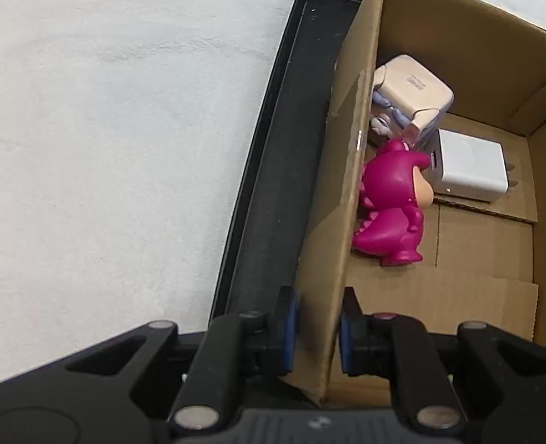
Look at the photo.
Between the black tray near x=268, y=172 and the white charger block near x=471, y=164, how far is it? Round it. -> approx. 12 centimetres
The cream case near x=415, y=89 is less than 13 centimetres from camera, true? (Y/N) -> N
For this image, is point x=283, y=255 less than 10 centimetres away from the camera? (Y/N) -> N
Quick check: how far is the cream case near x=415, y=89 from the white cloth-covered table near x=74, y=78? Round it. -> approx. 23 centimetres
How far is point x=541, y=34 from me, looking through this camera? Round it. -> approx. 17 centimetres
